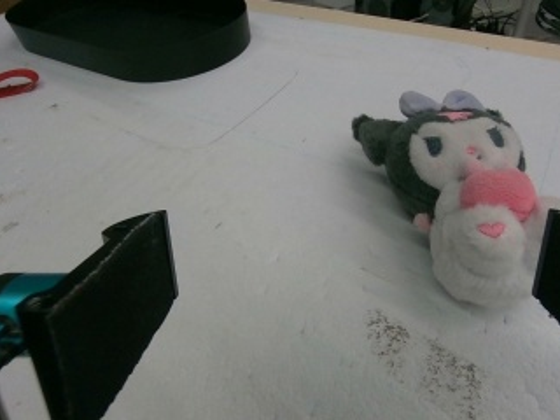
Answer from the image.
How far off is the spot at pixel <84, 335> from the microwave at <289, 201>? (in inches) no microwave in this image
Checking: how far is the spot at pixel <280, 104> from my camera right now? (in inches) 11.7
